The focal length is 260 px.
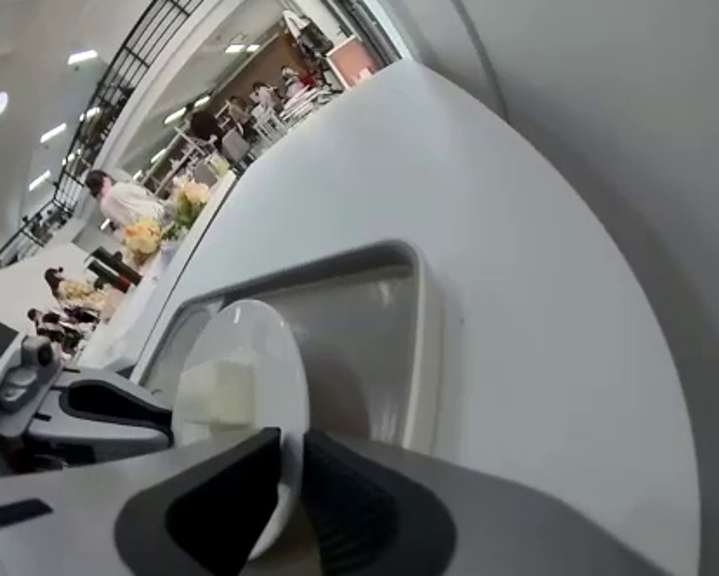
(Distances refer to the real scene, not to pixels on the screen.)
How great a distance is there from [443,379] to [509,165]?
15.5 cm

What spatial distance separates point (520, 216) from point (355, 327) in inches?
4.51

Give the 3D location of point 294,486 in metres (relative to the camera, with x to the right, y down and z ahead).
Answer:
(-0.022, 0.081, 0.088)

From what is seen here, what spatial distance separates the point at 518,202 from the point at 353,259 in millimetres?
107

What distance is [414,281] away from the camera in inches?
5.39

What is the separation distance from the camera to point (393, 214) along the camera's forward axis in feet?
0.686

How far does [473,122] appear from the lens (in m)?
0.230

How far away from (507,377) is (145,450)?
21.5 cm

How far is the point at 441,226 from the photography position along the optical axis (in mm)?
175

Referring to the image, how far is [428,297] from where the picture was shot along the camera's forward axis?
0.392 ft

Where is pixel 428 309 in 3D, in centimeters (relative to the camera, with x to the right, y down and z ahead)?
(3.0, 0.9, 11.6)

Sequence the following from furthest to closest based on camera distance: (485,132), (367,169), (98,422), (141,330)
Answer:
(141,330)
(367,169)
(485,132)
(98,422)

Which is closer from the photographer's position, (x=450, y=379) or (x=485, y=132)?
(x=450, y=379)

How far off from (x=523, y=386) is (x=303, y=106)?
13.031 feet

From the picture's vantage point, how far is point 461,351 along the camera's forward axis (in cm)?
12.0

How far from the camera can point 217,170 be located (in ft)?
10.494

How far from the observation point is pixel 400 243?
0.141 m

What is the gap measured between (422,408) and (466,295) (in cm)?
6.6

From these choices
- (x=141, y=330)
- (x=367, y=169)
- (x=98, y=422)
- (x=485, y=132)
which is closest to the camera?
(x=98, y=422)

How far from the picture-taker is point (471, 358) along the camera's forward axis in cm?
11.5

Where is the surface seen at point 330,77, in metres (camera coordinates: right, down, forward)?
(-0.223, -2.735, 2.915)

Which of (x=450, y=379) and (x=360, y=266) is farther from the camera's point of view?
(x=360, y=266)
